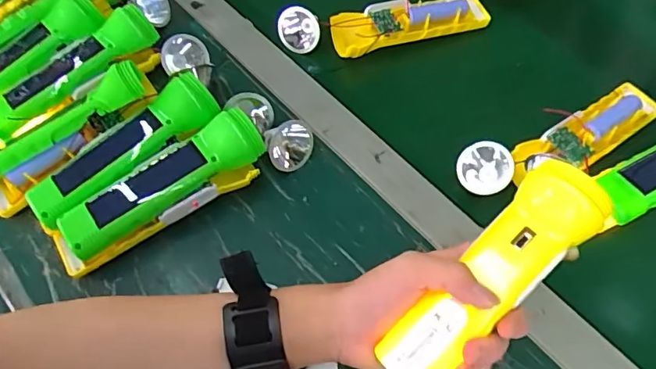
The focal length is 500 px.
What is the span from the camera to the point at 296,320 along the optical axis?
1.053ft

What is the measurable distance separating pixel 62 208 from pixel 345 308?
0.750ft

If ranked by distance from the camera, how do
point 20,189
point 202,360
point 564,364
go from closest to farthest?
point 202,360 → point 564,364 → point 20,189

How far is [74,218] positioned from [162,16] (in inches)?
9.36

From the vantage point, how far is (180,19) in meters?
0.516

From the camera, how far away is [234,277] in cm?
32.4

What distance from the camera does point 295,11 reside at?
48.1cm

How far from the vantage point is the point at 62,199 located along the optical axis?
38.0 cm

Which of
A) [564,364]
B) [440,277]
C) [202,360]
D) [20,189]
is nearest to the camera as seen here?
[440,277]

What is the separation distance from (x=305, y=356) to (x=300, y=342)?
0.43 inches

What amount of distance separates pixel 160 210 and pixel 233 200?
0.061 m

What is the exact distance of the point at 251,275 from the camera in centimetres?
32.7

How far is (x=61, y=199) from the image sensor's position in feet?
1.245

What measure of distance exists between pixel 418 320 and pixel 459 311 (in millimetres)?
25

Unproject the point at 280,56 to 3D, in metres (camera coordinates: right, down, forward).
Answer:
(-0.047, -0.128, 0.501)

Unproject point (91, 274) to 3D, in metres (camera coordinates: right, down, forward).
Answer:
(-0.184, 0.070, 0.388)

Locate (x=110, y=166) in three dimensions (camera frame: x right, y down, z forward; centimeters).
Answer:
(-17.0, -1.4, 39.1)

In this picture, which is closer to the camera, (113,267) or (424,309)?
(424,309)

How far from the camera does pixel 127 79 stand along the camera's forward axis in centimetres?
40.6

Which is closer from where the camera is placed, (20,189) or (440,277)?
(440,277)

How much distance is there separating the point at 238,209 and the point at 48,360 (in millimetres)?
170

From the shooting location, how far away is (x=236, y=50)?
512mm

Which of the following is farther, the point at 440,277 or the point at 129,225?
the point at 129,225
